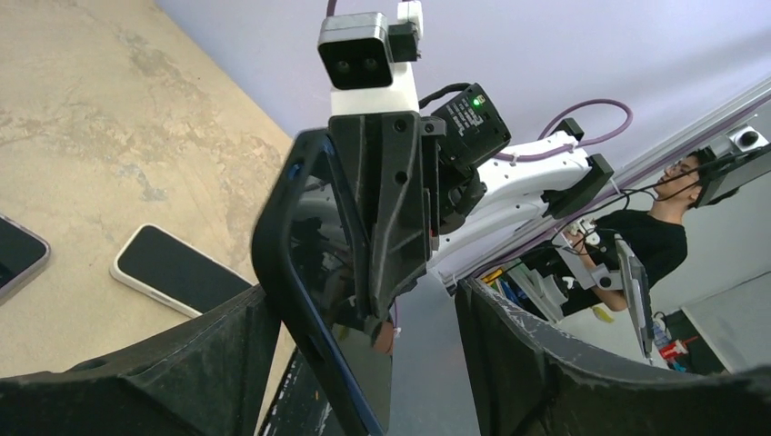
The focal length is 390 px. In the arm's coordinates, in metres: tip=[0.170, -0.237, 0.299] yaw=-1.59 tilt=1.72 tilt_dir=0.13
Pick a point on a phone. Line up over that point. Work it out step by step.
Phone: pixel (313, 272)
Going straight down, the gripper lands: below the image
Gap right in the image ≈ -0.025 m
Gap up in the image ≈ -0.009 m, ignoring height (the point only appears above the landing spot because of the viewpoint)
Image right, in the arm's axes = (cos(yaw), sin(yaw)) = (cos(-1.59), sin(-1.59)) = (-0.019, -1.000)
Image up, in the arm's axes = (-sin(yaw), cos(yaw)) = (1.000, -0.019)
Move = gap right * image right + gap up * image up = -0.025 * (-0.019, -1.000) + (-0.009) * (1.000, -0.019) = (-0.009, 0.025) m
Goal = tip + move = (0.170, -0.237) + (-0.009, 0.025) = (0.161, -0.212) m
Distance to move = sqrt((-0.009)^2 + 0.025^2) = 0.027 m
Lined up before moving (within 0.02 m)? 0.027 >= 0.02, so no
